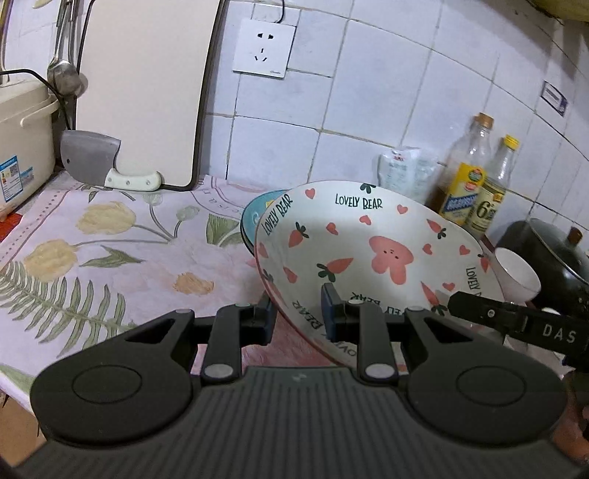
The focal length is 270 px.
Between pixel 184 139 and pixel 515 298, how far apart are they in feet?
1.981

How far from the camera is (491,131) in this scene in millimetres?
435

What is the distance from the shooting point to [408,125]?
443mm

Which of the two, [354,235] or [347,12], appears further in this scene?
[347,12]

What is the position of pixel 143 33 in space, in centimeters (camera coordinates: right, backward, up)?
(-24.7, -30.6, 31.6)

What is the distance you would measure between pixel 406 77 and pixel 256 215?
34.1 centimetres

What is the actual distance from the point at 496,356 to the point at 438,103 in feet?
1.605

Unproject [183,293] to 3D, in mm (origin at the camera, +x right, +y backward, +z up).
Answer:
(-127, -285, -70)

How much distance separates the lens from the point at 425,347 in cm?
6.8

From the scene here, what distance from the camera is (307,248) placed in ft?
0.684

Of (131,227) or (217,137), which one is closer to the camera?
(131,227)

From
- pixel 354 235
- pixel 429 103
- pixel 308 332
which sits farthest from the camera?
pixel 429 103

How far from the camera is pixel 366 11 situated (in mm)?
326

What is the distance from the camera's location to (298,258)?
19.6 cm

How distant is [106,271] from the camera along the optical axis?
274mm

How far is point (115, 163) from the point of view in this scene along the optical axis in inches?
16.04

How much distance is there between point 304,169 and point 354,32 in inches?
10.28
